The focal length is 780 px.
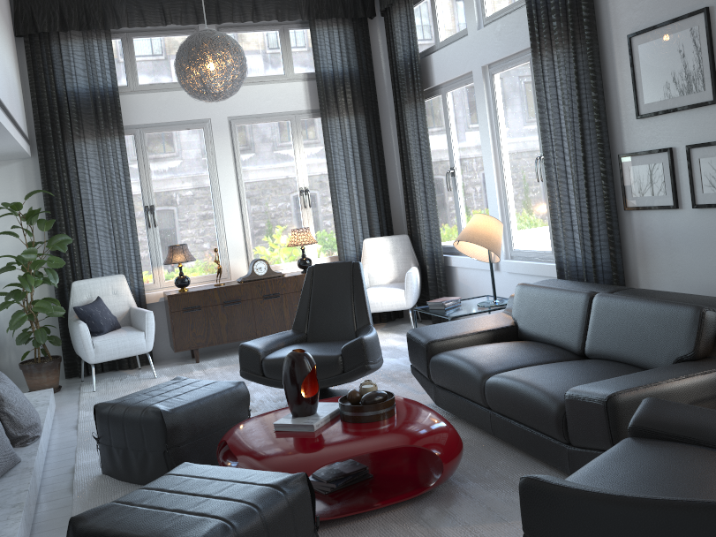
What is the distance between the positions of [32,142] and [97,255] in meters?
1.10

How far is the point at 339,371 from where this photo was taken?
4461 mm

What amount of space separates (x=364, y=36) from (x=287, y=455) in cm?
519

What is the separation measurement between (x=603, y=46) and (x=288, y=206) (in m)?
3.55

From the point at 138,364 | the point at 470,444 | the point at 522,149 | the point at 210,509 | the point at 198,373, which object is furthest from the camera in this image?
the point at 138,364

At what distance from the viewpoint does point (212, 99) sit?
5483 mm

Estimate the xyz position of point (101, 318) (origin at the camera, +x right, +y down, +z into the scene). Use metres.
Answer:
(-2.02, 0.39, 6.17)

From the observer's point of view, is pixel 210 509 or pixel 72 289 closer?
pixel 210 509

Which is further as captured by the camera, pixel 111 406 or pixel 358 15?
pixel 358 15

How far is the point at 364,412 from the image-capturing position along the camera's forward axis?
326 centimetres

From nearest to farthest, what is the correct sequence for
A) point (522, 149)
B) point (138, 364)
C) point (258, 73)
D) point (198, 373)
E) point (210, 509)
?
point (210, 509), point (522, 149), point (198, 373), point (138, 364), point (258, 73)

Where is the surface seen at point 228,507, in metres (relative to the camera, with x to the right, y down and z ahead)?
(-0.38, 0.70, 2.36)

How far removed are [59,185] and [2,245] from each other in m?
0.68

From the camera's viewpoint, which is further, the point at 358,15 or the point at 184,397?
the point at 358,15

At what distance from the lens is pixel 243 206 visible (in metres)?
7.12

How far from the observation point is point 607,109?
4.55 metres

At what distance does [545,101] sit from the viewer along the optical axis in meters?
4.92

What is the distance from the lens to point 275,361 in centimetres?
458

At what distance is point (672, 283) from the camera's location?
4284mm

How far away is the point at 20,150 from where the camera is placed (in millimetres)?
5869

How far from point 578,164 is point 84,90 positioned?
4151 mm

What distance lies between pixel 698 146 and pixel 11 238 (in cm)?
530

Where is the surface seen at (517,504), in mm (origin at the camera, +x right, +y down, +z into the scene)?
(600, 885, 3004)
